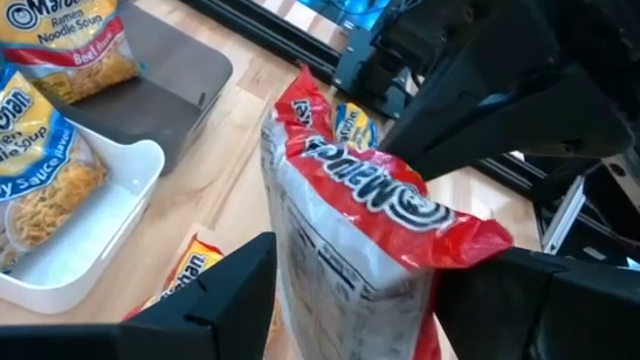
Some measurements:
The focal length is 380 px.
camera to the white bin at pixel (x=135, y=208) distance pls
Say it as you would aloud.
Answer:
twenty-eight centimetres
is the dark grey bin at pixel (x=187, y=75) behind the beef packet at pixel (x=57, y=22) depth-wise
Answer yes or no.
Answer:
yes
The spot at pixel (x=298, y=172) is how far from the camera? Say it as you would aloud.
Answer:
ten centimetres
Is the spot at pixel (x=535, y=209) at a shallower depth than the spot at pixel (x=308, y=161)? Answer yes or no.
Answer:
no
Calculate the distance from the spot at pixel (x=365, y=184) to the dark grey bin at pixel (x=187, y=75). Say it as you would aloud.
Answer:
forty-two centimetres
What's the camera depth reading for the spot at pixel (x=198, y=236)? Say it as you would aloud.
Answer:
thirty-seven centimetres
